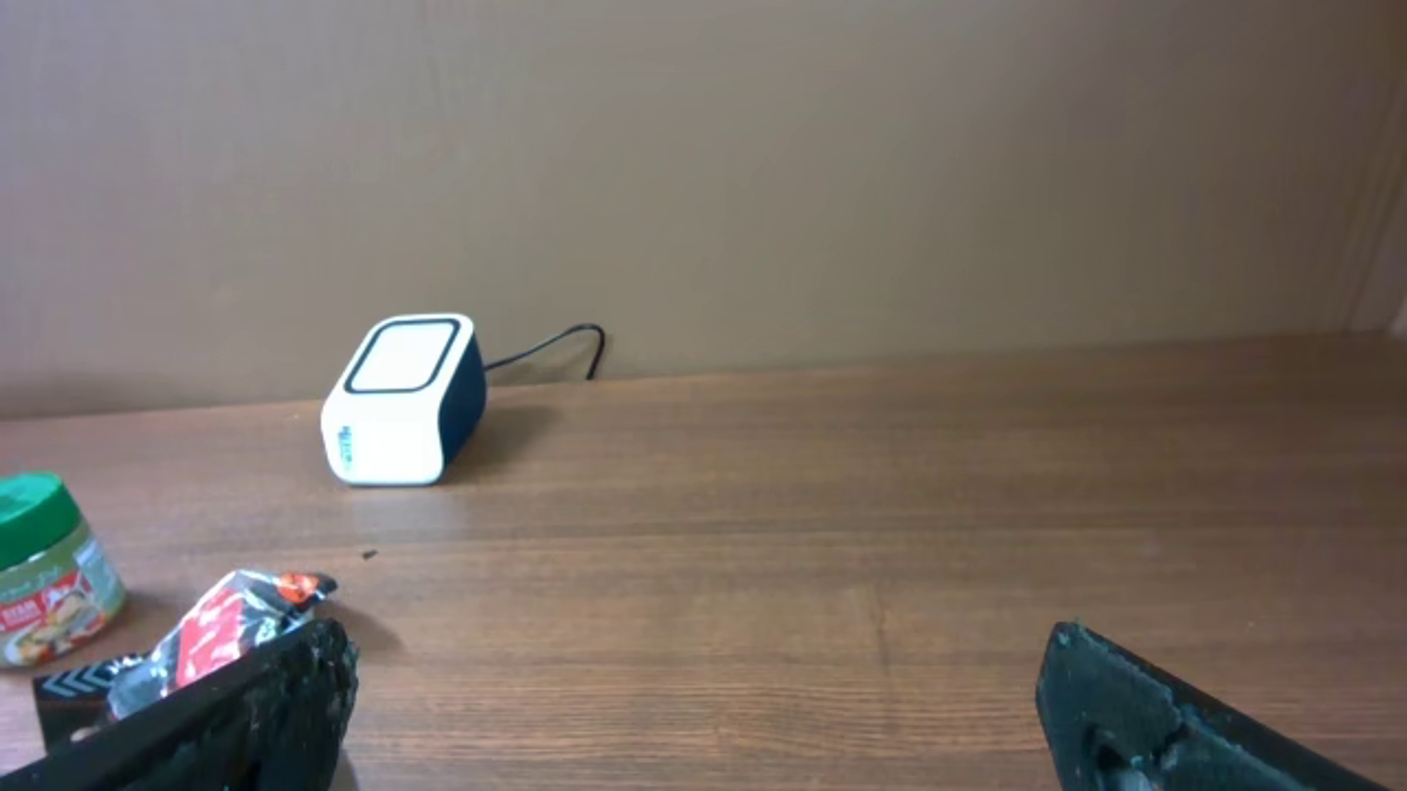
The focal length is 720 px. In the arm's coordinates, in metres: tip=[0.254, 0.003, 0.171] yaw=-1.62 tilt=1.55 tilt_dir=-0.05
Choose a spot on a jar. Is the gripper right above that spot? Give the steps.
Jar: at (60, 585)
Spot straight below the gripper: below the picture
Offset right in the picture ≈ -0.349 m
Offset up in the picture ≈ 0.218 m
Picture right, in the arm's axes = (cos(yaw), sin(yaw)) = (cos(-1.62), sin(-1.62)) = (-0.049, -0.999)
Picture up, in the arm's axes = (-sin(yaw), cos(yaw)) = (0.999, -0.049)
Move = offset right × picture right + offset up × picture up = -0.349 × (-0.049, -0.999) + 0.218 × (0.999, -0.049) = (0.235, 0.338) m
Target = tip + move = (0.254, 0.003) + (0.235, 0.338) = (0.489, 0.341) m
Length of the move = √(0.235² + 0.338²) = 0.412 m
Lined up (within 0.02 m)? 0.412 ≥ 0.02, so no
